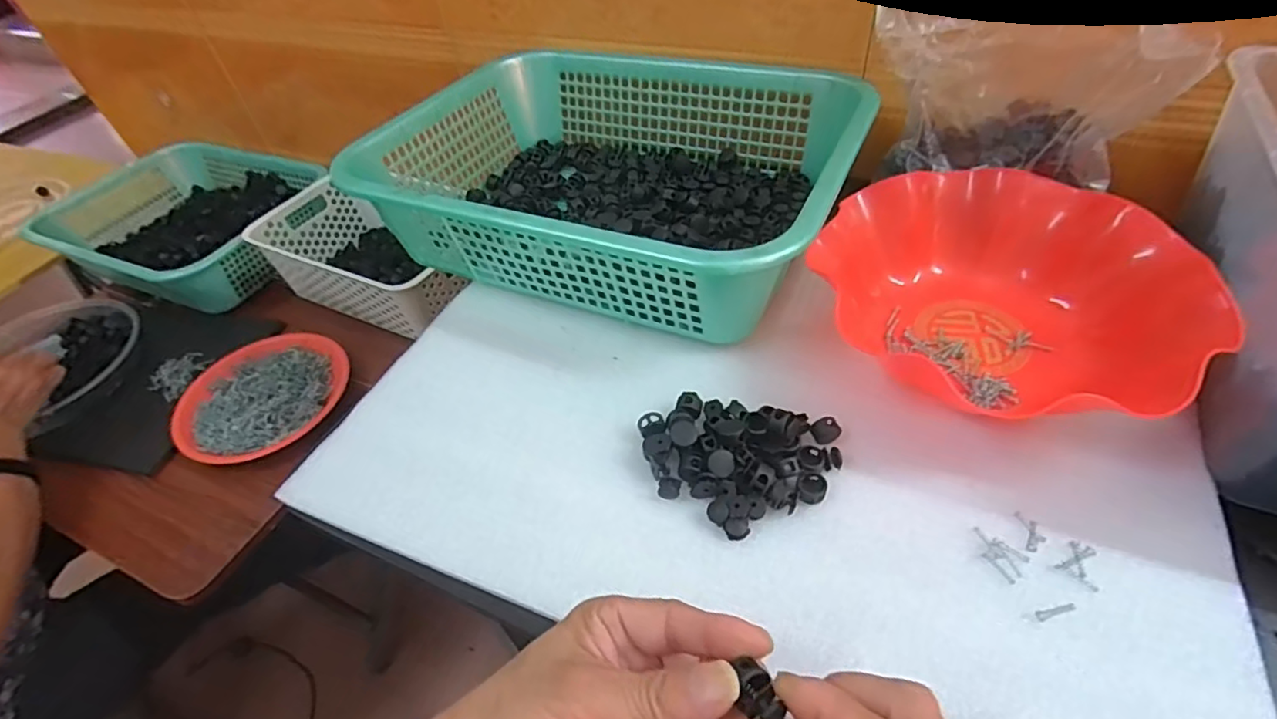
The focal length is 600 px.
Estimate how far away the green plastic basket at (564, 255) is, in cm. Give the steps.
Endpoints: (359, 138), (803, 253)
Actual size: about 40.0 cm
Apparent size = sqrt((803 - 359)^2 + (253 - 138)^2) = 459 px
Distance from the camera = focal length * actual size / apparent size = 600 * 40.0 / 459 = 52.3 cm
